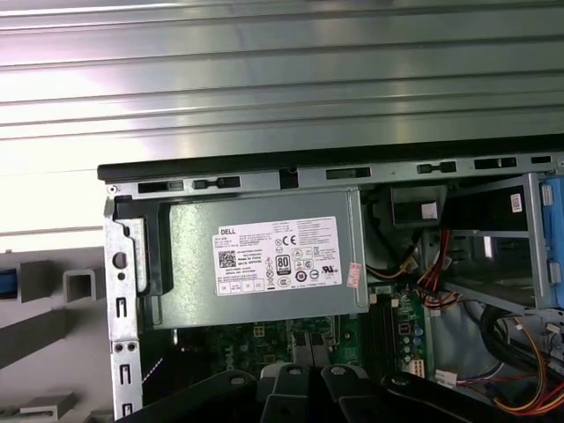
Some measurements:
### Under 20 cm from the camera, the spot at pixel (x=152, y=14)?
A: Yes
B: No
B

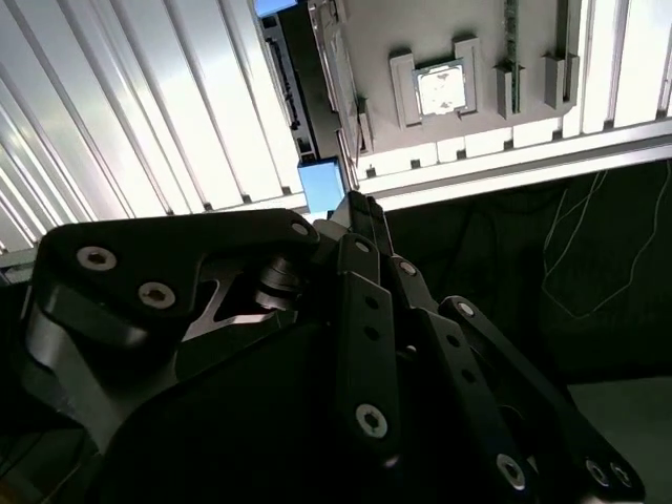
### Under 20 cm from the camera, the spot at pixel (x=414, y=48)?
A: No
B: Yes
A

